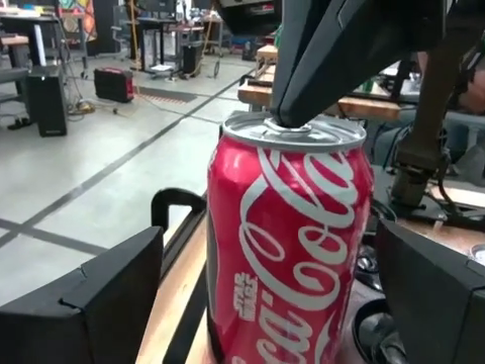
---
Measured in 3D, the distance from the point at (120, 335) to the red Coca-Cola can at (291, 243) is 0.052 m.
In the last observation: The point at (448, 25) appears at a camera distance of 0.415 m.
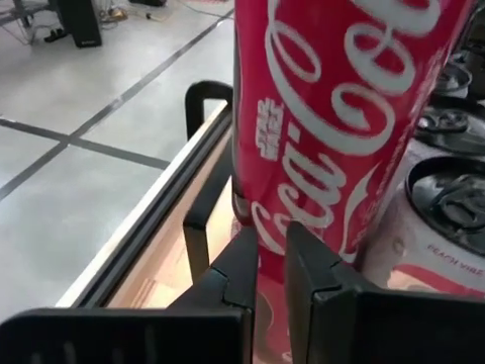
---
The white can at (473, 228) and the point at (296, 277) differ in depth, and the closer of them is the point at (296, 277).
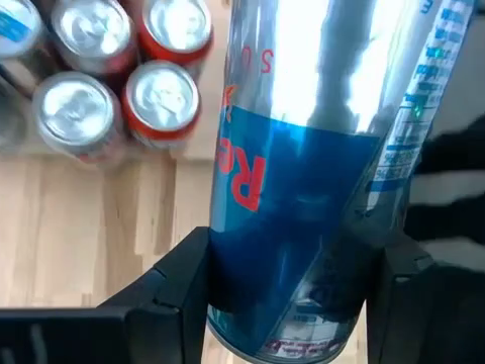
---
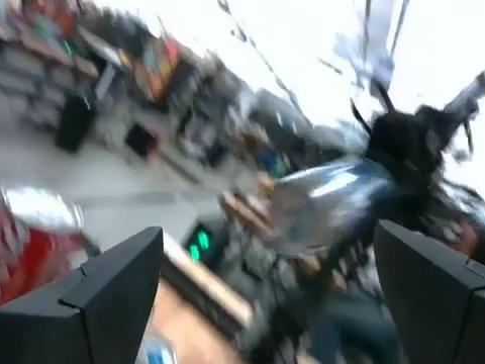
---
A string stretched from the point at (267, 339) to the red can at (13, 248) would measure 0.568 m.
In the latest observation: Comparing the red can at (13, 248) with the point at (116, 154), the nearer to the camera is the red can at (13, 248).
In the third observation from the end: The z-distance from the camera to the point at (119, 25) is 3.614 m.
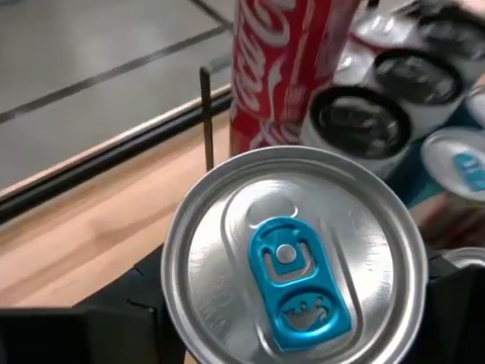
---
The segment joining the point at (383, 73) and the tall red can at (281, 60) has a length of 0.070 m.
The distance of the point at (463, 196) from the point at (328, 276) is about 0.154 m.
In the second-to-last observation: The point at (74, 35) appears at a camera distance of 3.676 m.
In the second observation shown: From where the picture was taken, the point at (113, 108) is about 2.280 m away.
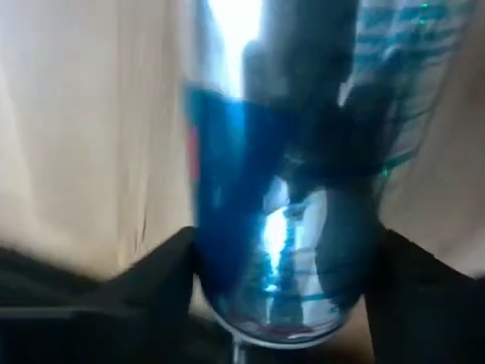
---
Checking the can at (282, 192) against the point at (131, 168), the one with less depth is the can at (282, 192).
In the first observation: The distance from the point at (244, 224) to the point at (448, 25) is 0.453 m.
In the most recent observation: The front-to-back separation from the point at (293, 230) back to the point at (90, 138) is 0.052 m.
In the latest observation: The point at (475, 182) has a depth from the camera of 0.106 m.
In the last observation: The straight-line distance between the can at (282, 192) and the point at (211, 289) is 0.038 m.
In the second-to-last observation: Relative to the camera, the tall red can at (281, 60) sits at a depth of 0.173 m.
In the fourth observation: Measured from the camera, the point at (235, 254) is 2.842 m away.
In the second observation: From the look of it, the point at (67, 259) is 1.331 m from the camera.
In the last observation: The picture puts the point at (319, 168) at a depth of 0.067 m.
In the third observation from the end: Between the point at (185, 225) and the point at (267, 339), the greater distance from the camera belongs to the point at (185, 225).
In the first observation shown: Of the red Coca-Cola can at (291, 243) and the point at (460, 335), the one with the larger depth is the red Coca-Cola can at (291, 243).
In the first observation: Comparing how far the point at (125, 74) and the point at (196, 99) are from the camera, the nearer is the point at (125, 74).
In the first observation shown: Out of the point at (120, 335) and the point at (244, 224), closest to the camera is the point at (120, 335).
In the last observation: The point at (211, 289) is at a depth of 0.090 m.
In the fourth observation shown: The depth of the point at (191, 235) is 2.425 m.
